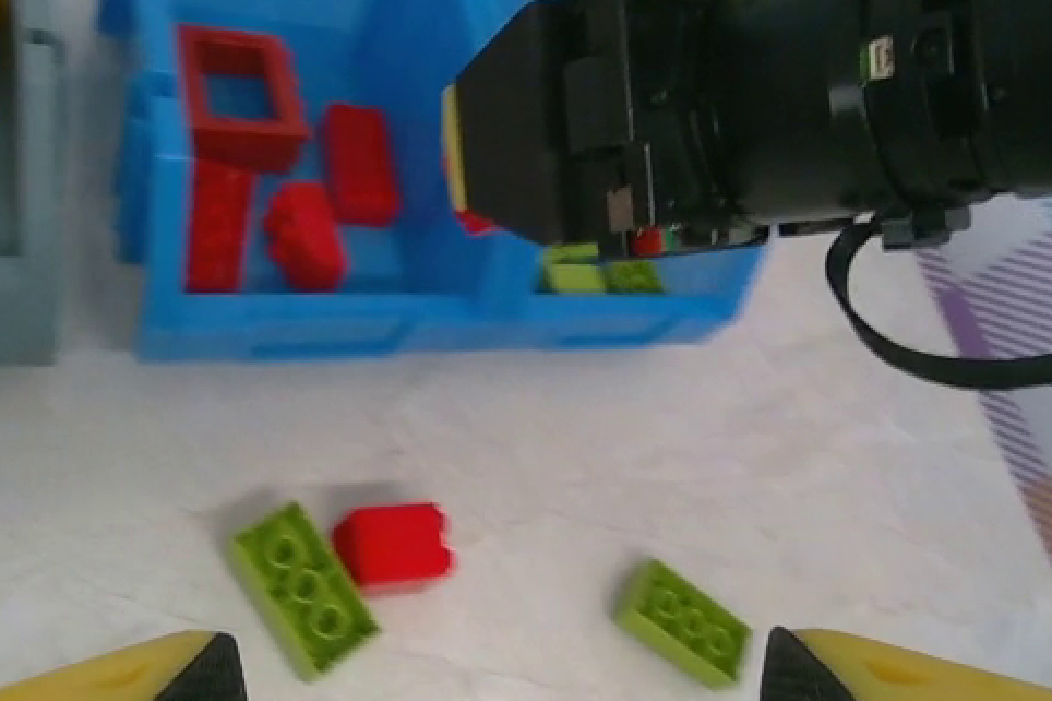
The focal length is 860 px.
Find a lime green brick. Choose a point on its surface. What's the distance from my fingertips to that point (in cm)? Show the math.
Where the fingertips would meet: at (503, 676), depth: about 9.3 cm
Lime green brick: at (293, 573), depth: about 34.1 cm
Forward = object depth - fingertip depth = 34.1 - 9.3 = 24.8 cm
Right of the fingertips: about -8.1 cm
Down from the fingertips: about 5.3 cm
Total distance = sqrt(forward^2 + right^2 + down^2) = sqrt(24.8^2 + (-8.1)^2 + 5.3^2) = 26.6 cm
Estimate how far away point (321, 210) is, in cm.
40.0
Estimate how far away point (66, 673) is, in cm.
7.8
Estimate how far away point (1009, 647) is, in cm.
53.5
